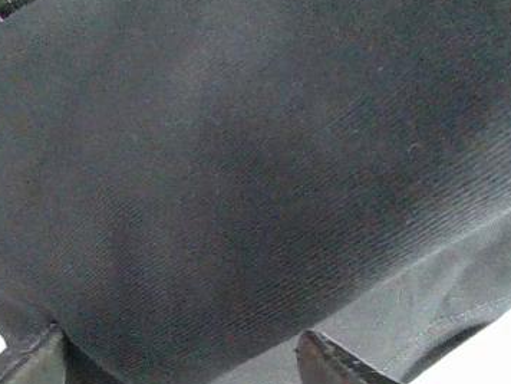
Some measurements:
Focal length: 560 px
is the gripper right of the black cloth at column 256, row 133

No

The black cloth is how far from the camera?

Roughly 0.105 metres

